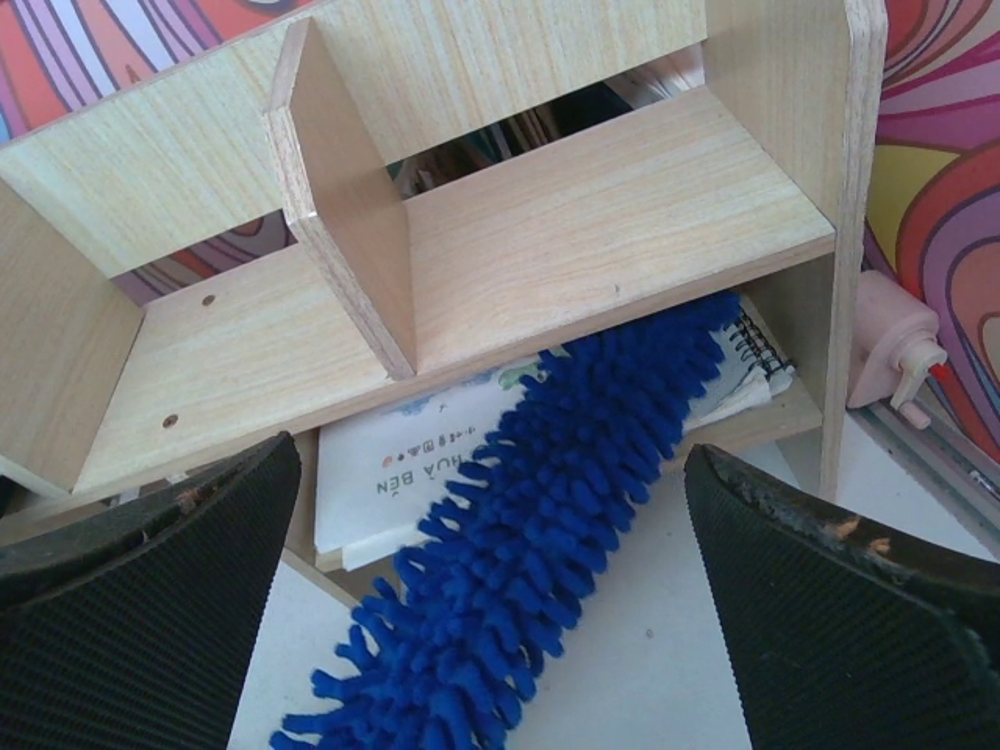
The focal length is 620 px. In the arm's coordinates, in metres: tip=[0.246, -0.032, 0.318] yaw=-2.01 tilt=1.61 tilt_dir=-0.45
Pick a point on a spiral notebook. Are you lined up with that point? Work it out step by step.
Spiral notebook: at (391, 457)
Spot straight below the gripper: (560, 564)
Offset right in the picture ~ -0.132 m
Offset up in the picture ~ 0.142 m
Picture right, in the arm's axes = (cos(yaw), sin(yaw)) = (cos(-2.01), sin(-2.01)) = (-0.425, -0.905)
Picture up, in the arm's axes = (-sin(yaw), cos(yaw)) = (0.905, -0.425)
Move = offset right * picture right + offset up * picture up = -0.132 * (-0.425, -0.905) + 0.142 * (0.905, -0.425) = (0.185, 0.059) m
New position = tip + move = (0.246, -0.032) + (0.185, 0.059) = (0.431, 0.027) m
Distance to move = sqrt(0.185**2 + 0.059**2) = 0.194 m
Lined up (within 0.02 m)? 0.194 >= 0.02, so no
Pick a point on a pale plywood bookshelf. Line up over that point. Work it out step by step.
Pale plywood bookshelf: at (730, 183)
Spot straight below the gripper: (560, 564)
Offset right in the picture ~ 0.091 m
Offset up in the picture ~ 0.168 m
Picture right, in the arm's axes = (cos(yaw), sin(yaw)) = (cos(-2.01), sin(-2.01)) = (-0.425, -0.905)
Picture up, in the arm's axes = (-sin(yaw), cos(yaw)) = (0.905, -0.425)
Move = offset right * picture right + offset up * picture up = 0.091 * (-0.425, -0.905) + 0.168 * (0.905, -0.425) = (0.113, -0.154) m
New position = tip + move = (0.246, -0.032) + (0.113, -0.154) = (0.359, -0.186) m
Distance to move = sqrt(0.113**2 + (-0.154)**2) = 0.191 m
Lined up already (within 0.02 m)? 0.191 >= 0.02, so no
